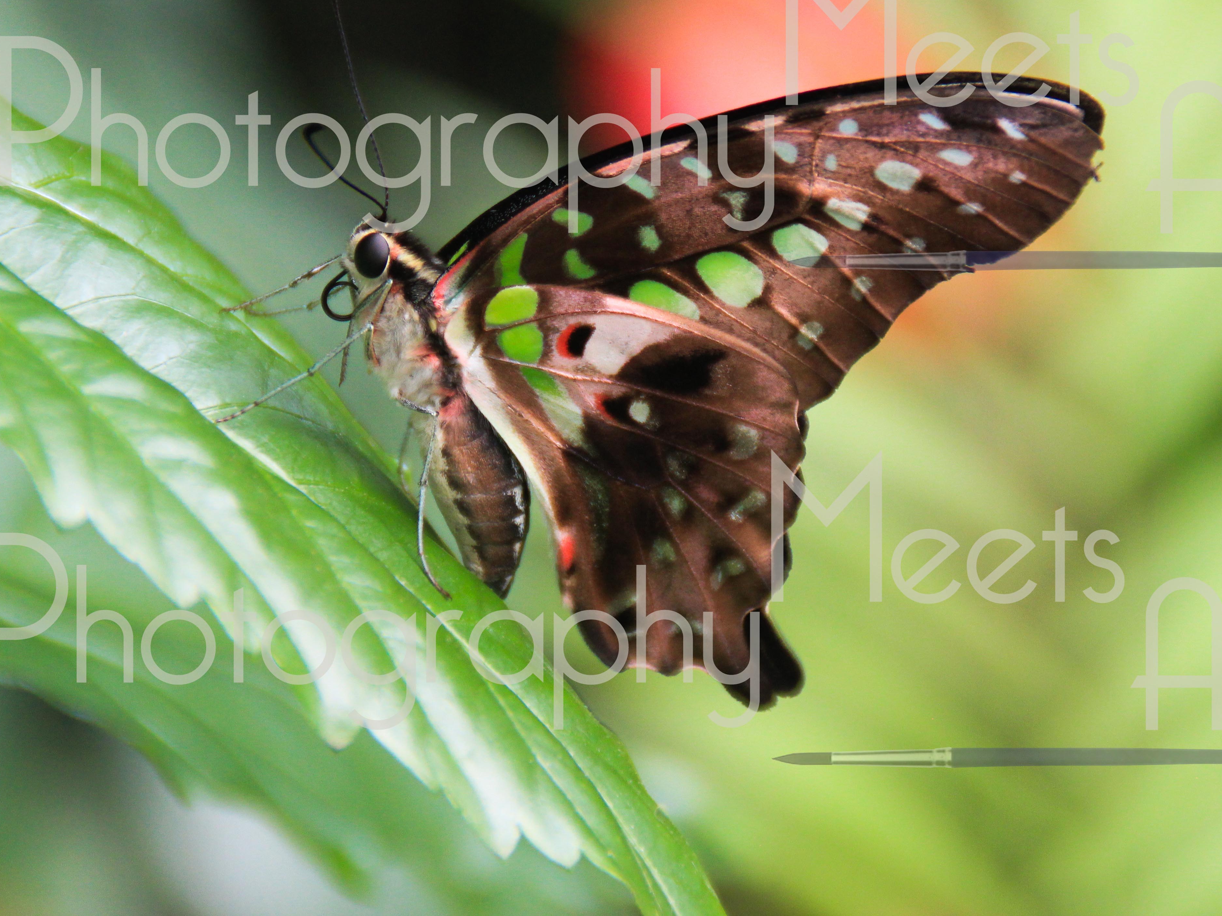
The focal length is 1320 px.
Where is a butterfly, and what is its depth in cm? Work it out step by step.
Pixel: (693, 341)
Endpoints: (421, 539), (1047, 83)
Apparent span = sqrt((1047 - 421)**2 + (539 - 83)**2) = 774 px
Physical span ~ 7.0 cm
Distance from the camera = focal length * physical span / apparent span = 1320 * 7.0 / 774 = 11.9 cm
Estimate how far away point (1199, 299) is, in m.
0.165
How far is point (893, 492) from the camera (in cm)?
16.4
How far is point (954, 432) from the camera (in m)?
0.167
